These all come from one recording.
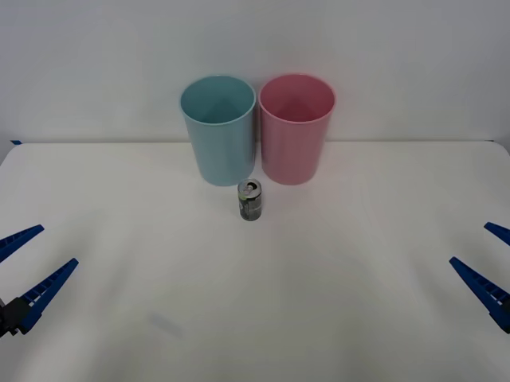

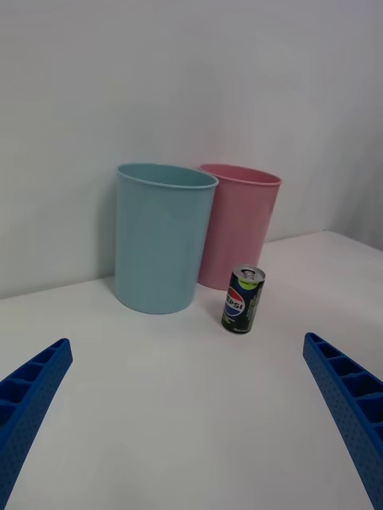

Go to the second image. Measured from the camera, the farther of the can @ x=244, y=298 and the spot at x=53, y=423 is the can @ x=244, y=298.
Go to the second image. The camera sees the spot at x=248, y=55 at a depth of 60.8 cm.
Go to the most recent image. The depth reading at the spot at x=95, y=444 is 30.4 cm.
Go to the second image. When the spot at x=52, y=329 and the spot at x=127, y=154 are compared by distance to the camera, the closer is the spot at x=52, y=329.
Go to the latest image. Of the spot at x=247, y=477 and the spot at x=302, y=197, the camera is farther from the spot at x=302, y=197.
